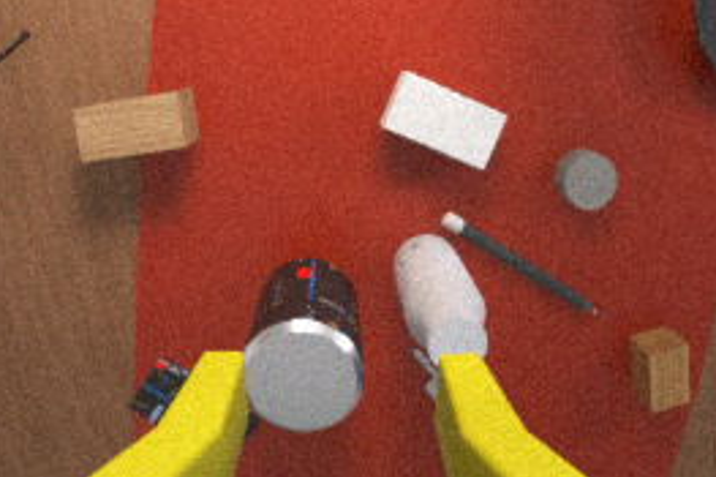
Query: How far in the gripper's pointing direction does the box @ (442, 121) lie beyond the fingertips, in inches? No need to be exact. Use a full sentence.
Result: Projected onto the approach axis, the distance from the fingertips to the box @ (442, 121) comes to 13 in.
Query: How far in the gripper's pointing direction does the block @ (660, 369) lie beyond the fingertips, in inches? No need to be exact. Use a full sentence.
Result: Projected onto the approach axis, the distance from the fingertips to the block @ (660, 369) comes to 13 in.
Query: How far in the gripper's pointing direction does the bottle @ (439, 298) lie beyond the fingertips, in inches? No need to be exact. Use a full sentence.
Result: Projected onto the approach axis, the distance from the fingertips to the bottle @ (439, 298) comes to 10 in.
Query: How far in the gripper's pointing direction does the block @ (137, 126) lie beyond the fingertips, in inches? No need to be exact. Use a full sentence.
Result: Projected onto the approach axis, the distance from the fingertips to the block @ (137, 126) comes to 12 in.
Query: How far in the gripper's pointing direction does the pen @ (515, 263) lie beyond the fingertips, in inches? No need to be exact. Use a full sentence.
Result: Projected onto the approach axis, the distance from the fingertips to the pen @ (515, 263) comes to 14 in.
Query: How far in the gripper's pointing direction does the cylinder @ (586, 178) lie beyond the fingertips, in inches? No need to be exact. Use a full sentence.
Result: Projected onto the approach axis, the distance from the fingertips to the cylinder @ (586, 178) comes to 13 in.
